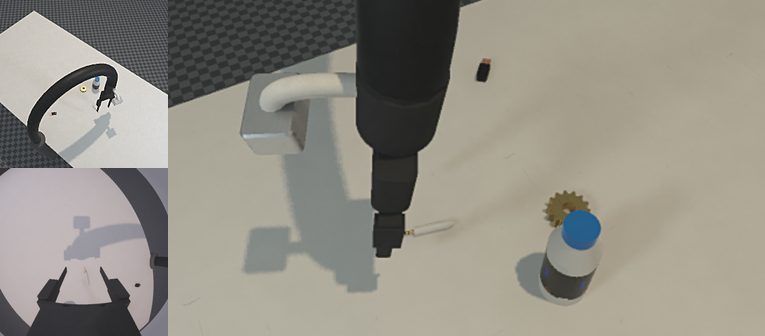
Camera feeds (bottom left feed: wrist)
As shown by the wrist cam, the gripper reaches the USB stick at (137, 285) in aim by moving down.
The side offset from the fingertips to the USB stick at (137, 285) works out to 243 mm right.
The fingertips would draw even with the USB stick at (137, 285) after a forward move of 72 mm.
